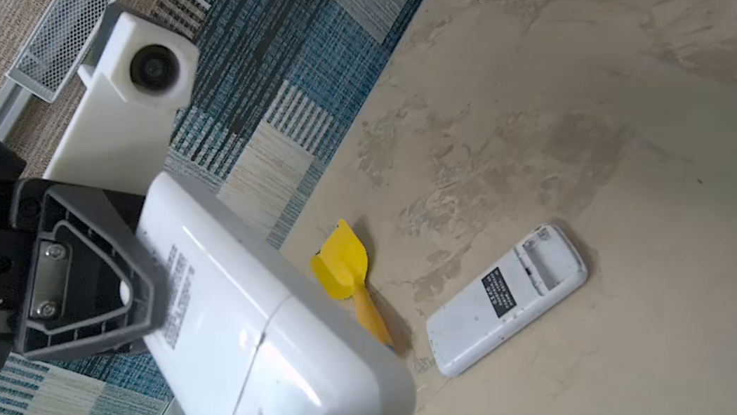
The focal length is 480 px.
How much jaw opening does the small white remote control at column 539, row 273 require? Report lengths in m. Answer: 0.049 meters
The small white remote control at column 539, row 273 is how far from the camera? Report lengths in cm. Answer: 34.7 centimeters
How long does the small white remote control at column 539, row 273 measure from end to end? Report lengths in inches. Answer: 5.2 inches
